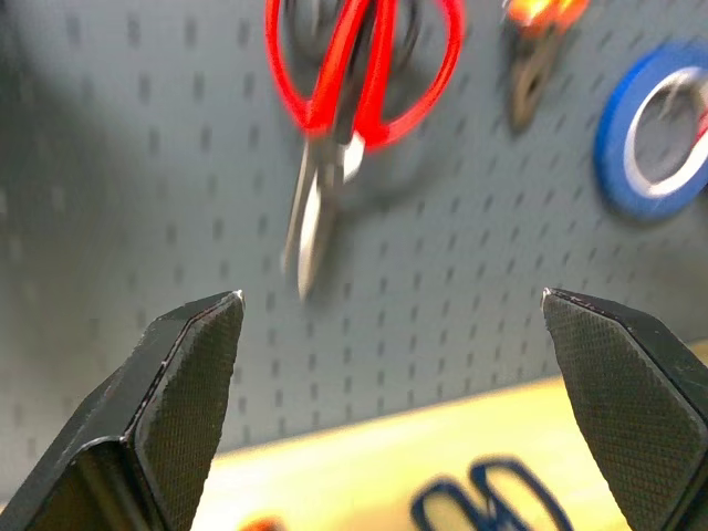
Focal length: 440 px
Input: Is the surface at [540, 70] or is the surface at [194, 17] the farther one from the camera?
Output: surface at [540, 70]
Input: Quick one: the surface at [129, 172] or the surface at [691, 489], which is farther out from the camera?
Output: surface at [129, 172]
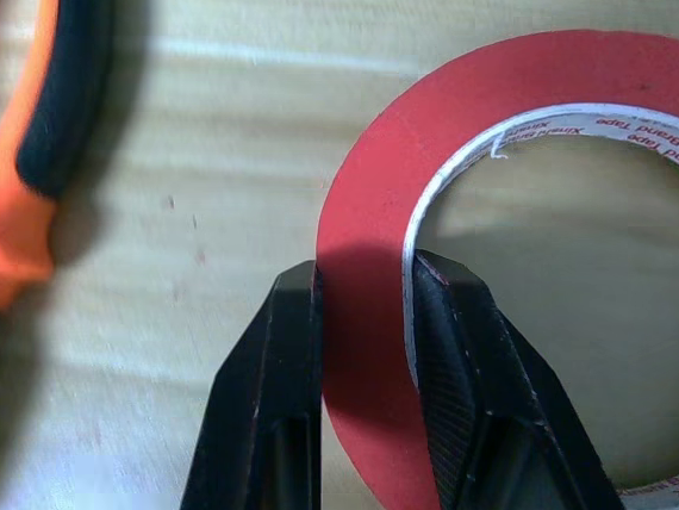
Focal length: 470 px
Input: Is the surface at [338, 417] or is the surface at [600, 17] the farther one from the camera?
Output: surface at [600, 17]
